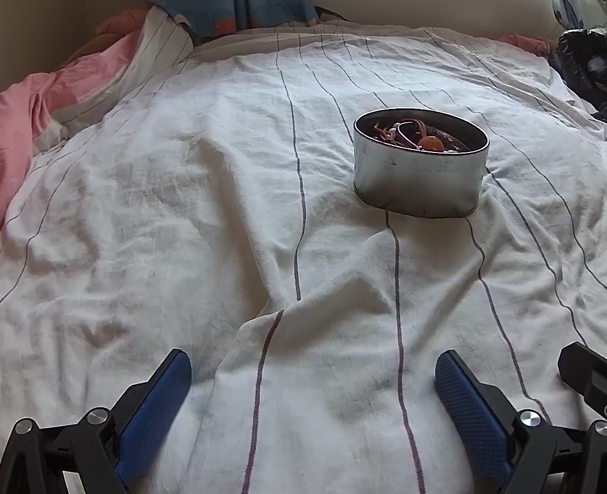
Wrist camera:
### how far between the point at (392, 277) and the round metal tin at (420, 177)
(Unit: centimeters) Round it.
7

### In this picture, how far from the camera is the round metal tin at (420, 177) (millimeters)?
169

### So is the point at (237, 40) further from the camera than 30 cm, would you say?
Yes

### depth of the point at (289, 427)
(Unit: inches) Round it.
3

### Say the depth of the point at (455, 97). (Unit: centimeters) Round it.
36

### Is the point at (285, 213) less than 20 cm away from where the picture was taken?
Yes

